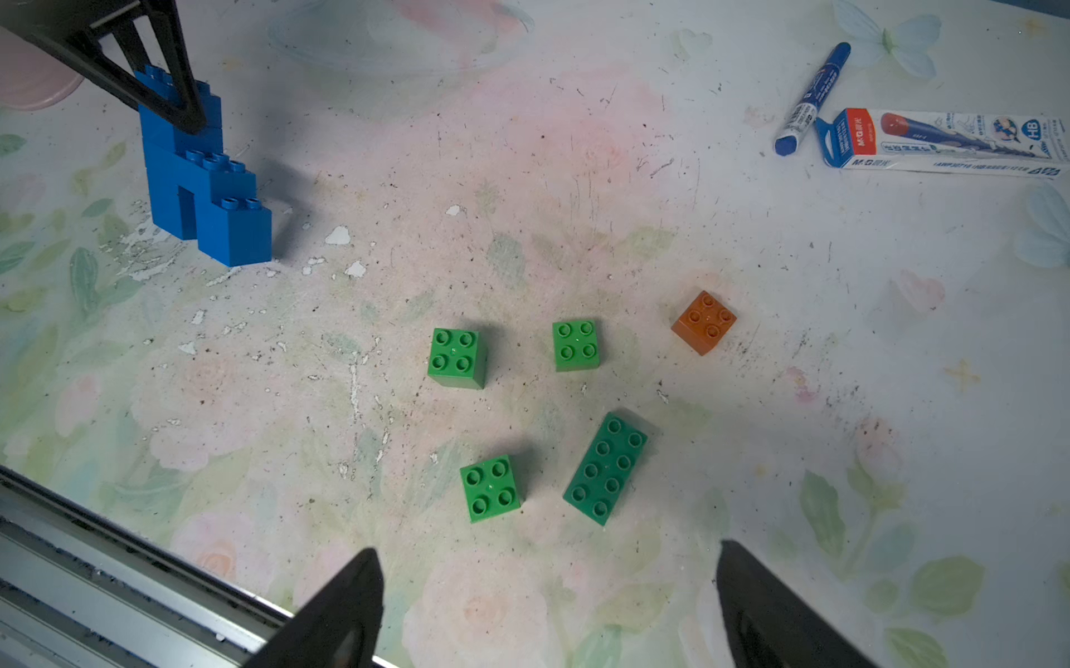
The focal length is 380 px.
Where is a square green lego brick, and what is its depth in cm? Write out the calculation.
Location: (574, 335)
Edges: (554, 347), (597, 343)
Size in the image = √((597 - 554)² + (347 - 343)²) = 43 px
Physical size ≈ 3.2 cm
Depth = focal length · physical size / size in the image = 380 · 3.2 / 43 = 28.3 cm
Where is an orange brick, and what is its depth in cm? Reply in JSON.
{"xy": [708, 321], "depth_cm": 27.5}
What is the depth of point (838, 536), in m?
0.255
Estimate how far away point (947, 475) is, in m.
0.263
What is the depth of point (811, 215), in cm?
31.9
